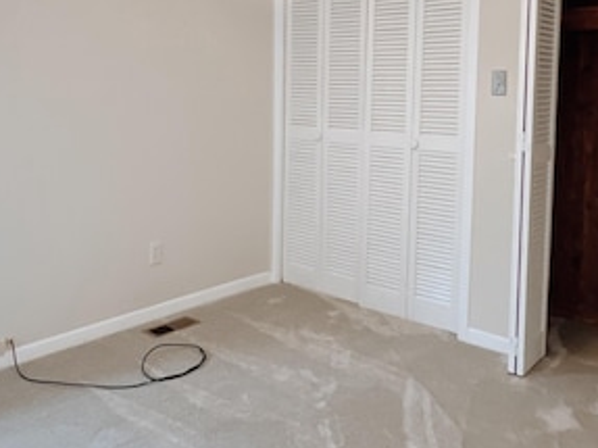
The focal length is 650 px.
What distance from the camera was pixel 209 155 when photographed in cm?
380

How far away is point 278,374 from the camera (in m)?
3.06

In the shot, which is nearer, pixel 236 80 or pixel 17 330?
pixel 17 330

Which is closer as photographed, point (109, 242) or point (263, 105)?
point (109, 242)

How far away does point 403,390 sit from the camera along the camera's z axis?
9.60ft

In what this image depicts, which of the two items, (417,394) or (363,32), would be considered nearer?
(417,394)

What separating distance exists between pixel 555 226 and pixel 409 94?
1.17 metres

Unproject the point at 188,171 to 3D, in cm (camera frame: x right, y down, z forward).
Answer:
(-63, -31, 370)

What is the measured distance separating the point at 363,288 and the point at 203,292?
3.09 ft

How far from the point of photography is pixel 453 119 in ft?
11.1

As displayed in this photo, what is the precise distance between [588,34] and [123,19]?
2509 millimetres

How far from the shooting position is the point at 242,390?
291 centimetres

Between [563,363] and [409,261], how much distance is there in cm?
92

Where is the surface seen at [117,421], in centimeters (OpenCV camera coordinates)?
(-70, 74, 266)

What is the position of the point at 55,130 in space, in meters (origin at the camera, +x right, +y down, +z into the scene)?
(-1.15, -0.45, 3.05)

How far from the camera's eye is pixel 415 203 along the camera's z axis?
3606 mm

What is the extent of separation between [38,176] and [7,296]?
560 mm

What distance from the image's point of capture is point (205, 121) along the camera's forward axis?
3731 mm

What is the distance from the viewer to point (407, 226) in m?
3.67

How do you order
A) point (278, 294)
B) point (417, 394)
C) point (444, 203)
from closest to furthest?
point (417, 394), point (444, 203), point (278, 294)

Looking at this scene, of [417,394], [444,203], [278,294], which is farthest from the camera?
[278,294]

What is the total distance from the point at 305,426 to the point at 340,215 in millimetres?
1575

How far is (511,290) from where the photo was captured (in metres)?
3.08
